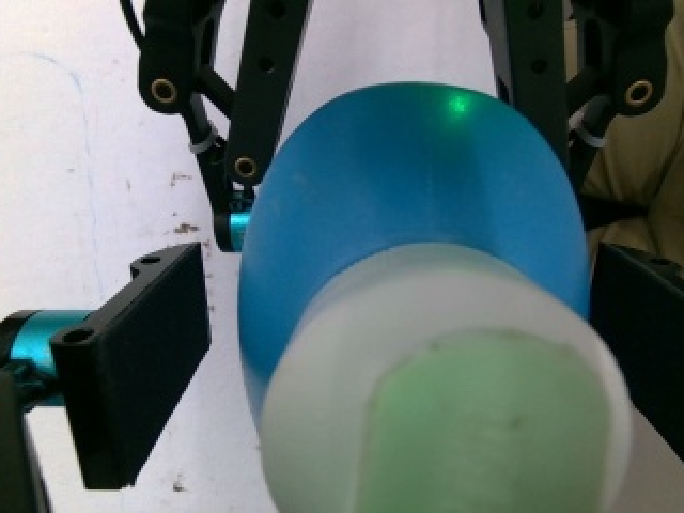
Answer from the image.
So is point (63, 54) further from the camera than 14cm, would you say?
Yes
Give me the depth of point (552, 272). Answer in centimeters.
The depth is 6.6cm.
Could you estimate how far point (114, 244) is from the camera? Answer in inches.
Somewhere near 12.3in.
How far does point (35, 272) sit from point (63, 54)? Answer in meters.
I'd say 0.144m.
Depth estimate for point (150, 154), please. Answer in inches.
Looks like 12.0in.
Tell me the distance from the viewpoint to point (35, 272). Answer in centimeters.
Its depth is about 31.6cm.
